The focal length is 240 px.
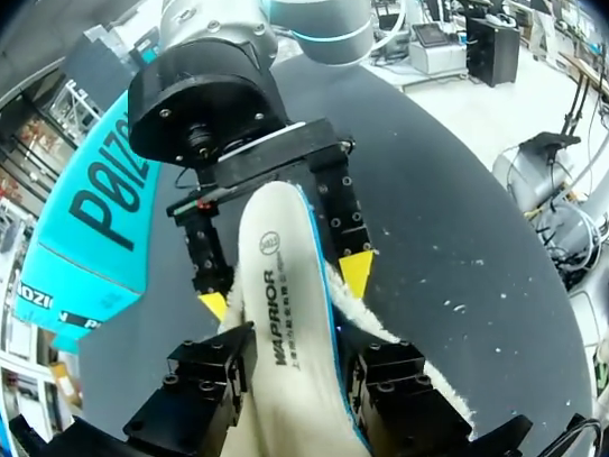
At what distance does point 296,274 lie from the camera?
113mm

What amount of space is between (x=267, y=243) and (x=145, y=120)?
0.089m

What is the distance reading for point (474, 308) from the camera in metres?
0.124

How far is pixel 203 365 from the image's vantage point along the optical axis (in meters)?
0.068

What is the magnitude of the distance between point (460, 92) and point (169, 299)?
1944 millimetres

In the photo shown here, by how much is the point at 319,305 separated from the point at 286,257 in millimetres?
31

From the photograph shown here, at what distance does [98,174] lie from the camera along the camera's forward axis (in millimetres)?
215

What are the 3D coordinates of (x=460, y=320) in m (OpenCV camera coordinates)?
(0.104, 0.059, 0.124)

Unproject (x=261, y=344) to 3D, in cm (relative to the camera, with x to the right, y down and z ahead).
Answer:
(-2.1, 5.8, 10.8)

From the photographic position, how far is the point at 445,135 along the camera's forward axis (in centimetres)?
20.1

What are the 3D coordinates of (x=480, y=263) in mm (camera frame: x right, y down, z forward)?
(128, 23, 136)

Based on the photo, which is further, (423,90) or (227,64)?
(423,90)

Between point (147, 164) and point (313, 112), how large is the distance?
291 mm

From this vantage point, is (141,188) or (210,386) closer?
(210,386)

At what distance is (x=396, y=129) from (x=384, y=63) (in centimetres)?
188.2

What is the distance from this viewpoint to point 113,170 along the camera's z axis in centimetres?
24.9

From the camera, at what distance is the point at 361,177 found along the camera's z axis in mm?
207

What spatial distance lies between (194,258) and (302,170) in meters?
0.132

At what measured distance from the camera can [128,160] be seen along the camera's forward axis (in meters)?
0.288

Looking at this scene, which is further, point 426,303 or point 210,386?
point 426,303

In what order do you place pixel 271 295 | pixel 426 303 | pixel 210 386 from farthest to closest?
pixel 426 303 > pixel 271 295 > pixel 210 386

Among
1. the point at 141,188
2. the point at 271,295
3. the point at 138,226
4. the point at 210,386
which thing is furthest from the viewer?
the point at 141,188

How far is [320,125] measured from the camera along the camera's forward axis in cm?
11.9
